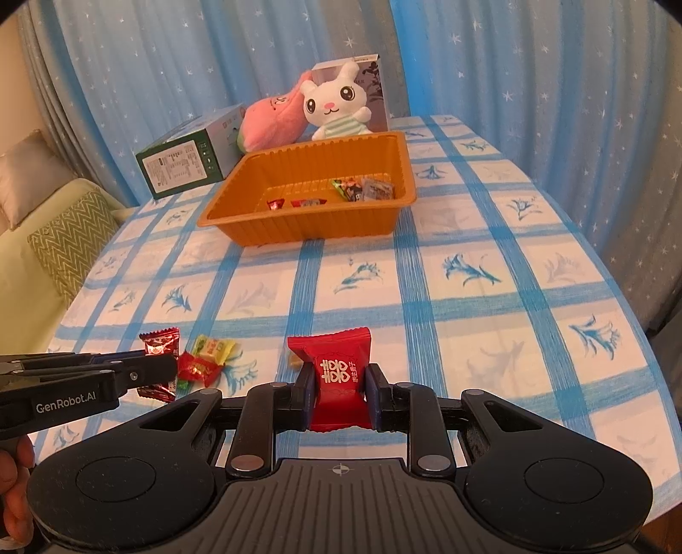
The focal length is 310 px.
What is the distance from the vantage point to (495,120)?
68.3cm

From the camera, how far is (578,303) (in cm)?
26.1

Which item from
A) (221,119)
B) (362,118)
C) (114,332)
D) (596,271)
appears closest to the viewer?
(596,271)

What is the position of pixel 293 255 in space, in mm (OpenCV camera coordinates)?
(-59, -50, 399)

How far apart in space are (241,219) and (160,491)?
13.88 inches

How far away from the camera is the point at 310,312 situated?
326mm

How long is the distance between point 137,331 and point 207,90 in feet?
2.777

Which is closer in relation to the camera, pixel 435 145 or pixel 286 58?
pixel 435 145

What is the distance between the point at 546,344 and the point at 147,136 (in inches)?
56.68

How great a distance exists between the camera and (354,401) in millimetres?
129

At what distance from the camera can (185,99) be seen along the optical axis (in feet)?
2.764

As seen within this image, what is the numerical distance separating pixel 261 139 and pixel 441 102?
0.492 metres

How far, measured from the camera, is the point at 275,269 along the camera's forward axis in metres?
0.386

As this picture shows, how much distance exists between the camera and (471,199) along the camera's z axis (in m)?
0.415

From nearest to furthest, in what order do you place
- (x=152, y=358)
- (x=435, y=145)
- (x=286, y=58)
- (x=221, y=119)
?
(x=152, y=358), (x=435, y=145), (x=221, y=119), (x=286, y=58)

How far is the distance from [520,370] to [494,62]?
0.758m

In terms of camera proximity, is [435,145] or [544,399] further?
[435,145]

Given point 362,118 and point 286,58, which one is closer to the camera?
point 362,118

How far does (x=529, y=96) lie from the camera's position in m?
0.586

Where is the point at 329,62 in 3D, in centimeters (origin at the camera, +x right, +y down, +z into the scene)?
(-2.3, -49.5, 54.7)

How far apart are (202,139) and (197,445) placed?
0.664 meters

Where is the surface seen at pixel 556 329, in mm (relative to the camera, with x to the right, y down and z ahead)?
(203, 33, 249)

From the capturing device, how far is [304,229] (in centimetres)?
39.0
